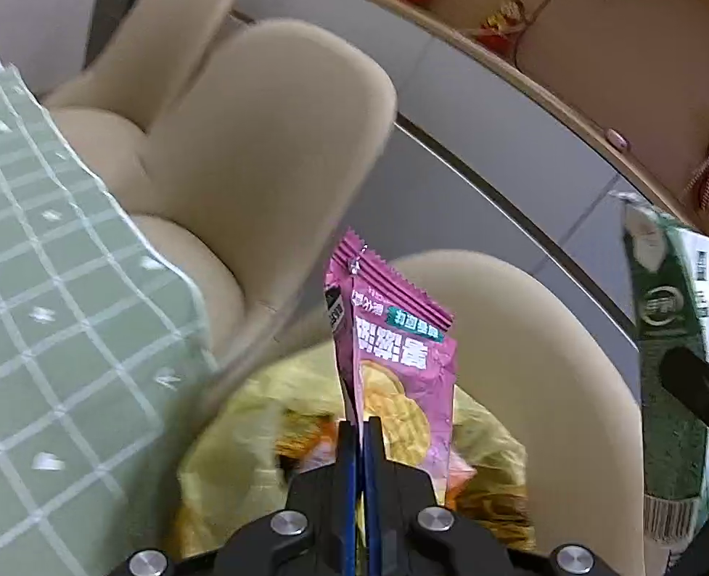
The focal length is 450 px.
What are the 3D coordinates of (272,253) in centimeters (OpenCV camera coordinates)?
(-13.1, -5.6, 70.6)

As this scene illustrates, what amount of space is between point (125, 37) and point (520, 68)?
0.985 meters

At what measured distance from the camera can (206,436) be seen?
0.879 ft

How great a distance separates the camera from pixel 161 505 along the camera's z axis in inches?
9.44

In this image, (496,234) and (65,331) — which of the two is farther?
(496,234)

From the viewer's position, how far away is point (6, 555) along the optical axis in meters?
0.149

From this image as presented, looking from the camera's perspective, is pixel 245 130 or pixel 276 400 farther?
pixel 245 130

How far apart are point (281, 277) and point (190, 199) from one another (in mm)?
293

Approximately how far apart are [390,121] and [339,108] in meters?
0.079

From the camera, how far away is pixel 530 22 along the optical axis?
2.765ft

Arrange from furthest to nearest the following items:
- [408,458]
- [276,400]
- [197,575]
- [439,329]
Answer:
[276,400] → [439,329] → [408,458] → [197,575]

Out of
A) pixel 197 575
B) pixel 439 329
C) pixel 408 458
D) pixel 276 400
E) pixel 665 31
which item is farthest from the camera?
pixel 665 31

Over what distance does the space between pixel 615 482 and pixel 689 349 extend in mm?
198

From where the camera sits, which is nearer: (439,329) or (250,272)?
(439,329)

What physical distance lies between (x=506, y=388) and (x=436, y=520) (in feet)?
0.939

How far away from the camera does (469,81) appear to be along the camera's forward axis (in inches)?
28.75

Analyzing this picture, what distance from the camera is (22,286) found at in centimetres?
26.2

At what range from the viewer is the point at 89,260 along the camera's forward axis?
0.304 m

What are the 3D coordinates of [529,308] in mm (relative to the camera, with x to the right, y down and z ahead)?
(140, 15, 338)

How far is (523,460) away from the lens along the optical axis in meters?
0.310

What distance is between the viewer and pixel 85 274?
0.294 metres

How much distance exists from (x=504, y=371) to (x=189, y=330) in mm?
244

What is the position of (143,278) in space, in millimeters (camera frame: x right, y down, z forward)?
(-162, -10, 316)
